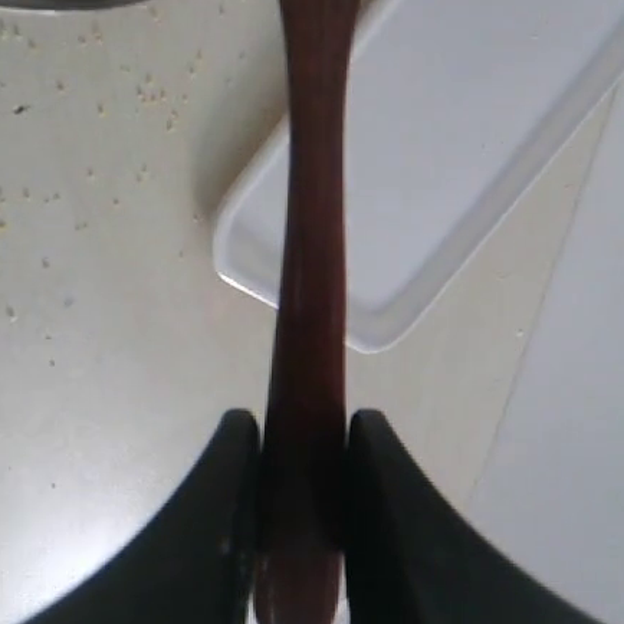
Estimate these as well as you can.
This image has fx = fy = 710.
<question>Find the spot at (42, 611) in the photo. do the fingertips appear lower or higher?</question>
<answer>higher</answer>
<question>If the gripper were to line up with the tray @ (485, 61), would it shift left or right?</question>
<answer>right</answer>
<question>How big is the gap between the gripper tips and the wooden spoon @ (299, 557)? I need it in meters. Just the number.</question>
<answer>0.018</answer>
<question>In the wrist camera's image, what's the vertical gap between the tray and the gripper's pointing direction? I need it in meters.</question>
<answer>up: 0.050</answer>
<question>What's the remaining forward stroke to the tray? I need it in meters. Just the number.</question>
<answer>0.234</answer>
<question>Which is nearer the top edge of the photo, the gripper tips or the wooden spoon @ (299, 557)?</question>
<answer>the gripper tips</answer>
